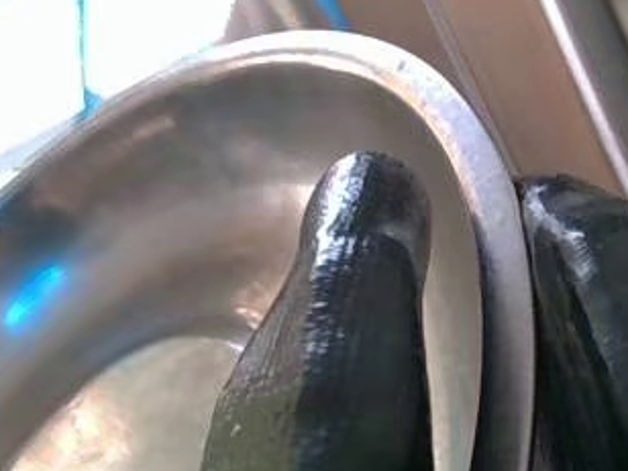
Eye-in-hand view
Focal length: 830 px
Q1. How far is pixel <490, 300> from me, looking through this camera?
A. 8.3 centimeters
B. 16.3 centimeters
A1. A

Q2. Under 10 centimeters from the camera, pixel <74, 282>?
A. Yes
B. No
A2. B

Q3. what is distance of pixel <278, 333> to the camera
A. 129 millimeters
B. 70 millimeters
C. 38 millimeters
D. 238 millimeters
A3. B

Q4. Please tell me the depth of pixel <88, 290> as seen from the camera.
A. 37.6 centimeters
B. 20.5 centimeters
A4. B

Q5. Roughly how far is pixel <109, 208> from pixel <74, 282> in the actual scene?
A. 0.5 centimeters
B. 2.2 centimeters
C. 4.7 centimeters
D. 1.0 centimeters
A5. B

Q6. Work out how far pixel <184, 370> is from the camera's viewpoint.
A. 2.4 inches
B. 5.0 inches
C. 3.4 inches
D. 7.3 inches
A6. D

